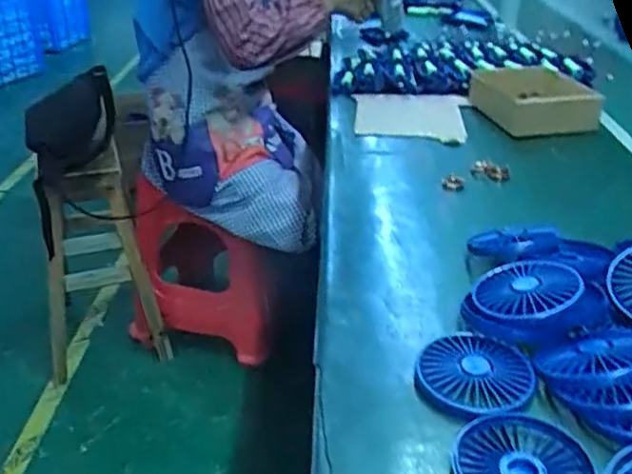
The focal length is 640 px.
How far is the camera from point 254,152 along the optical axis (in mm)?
1344

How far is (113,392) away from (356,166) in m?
0.894

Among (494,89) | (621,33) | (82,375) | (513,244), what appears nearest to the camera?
(513,244)

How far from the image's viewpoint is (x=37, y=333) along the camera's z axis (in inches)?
62.19

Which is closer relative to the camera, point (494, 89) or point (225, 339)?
point (494, 89)

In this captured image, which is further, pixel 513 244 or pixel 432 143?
pixel 432 143

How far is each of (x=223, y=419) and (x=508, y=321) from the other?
0.990 metres

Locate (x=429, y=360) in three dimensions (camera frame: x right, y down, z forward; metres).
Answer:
(0.089, 0.097, 0.503)

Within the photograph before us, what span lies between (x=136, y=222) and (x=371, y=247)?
0.845 meters

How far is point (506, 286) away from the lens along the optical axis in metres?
0.544

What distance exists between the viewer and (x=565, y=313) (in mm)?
514

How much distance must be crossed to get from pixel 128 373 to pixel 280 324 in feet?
1.247

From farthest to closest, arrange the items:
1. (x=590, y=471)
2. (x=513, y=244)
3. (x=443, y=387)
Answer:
(x=513, y=244) > (x=443, y=387) > (x=590, y=471)

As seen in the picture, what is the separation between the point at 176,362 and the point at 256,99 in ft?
2.097

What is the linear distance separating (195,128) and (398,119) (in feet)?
1.717

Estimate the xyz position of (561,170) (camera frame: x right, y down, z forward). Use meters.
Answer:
(0.320, -0.086, 0.839)

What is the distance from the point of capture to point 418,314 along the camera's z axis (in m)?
0.585

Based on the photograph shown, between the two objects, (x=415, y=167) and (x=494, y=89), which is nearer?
(x=415, y=167)

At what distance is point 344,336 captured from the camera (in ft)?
1.816

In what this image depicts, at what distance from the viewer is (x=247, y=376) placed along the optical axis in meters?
1.477

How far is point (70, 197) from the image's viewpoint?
51.04 inches

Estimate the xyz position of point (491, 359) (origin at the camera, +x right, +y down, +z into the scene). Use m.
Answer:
(0.136, 0.095, 0.498)

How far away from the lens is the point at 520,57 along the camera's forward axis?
1.218 meters
